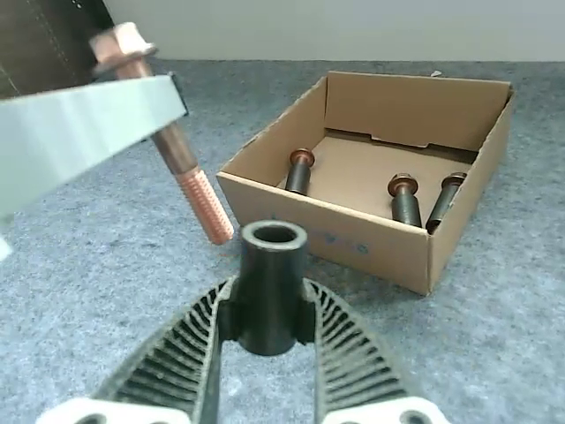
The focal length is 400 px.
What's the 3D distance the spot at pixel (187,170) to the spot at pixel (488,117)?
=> About 0.234 m.
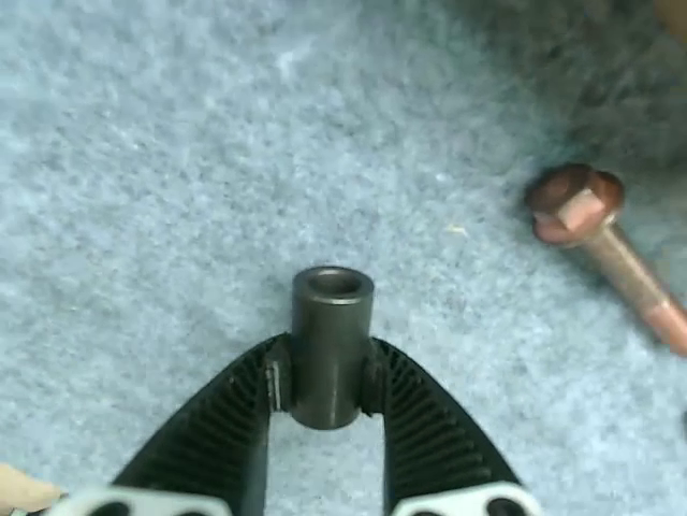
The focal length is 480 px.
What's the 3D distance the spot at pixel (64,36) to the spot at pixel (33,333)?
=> About 0.081 m.
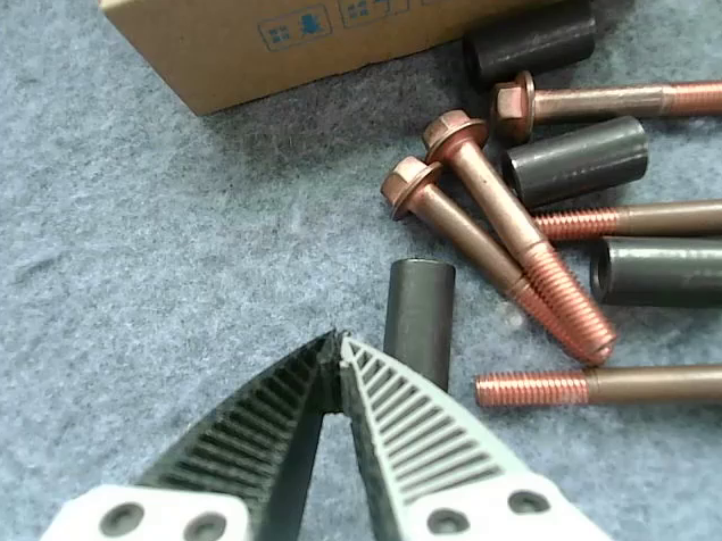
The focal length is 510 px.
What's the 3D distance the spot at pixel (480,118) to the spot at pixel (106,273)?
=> About 0.127 m.
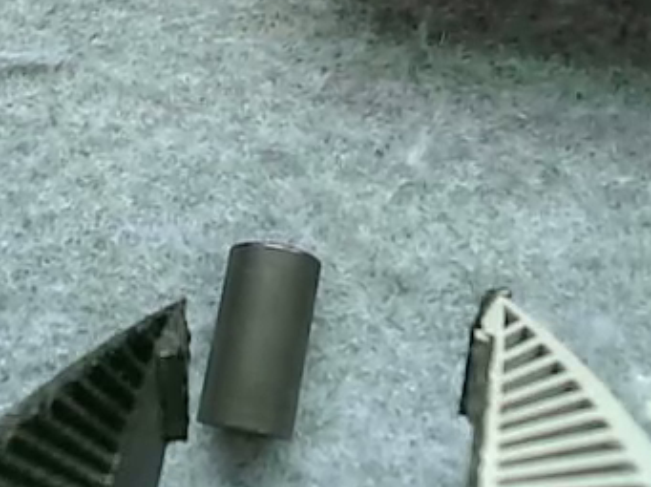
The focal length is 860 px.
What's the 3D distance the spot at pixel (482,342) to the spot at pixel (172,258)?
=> About 0.077 m.
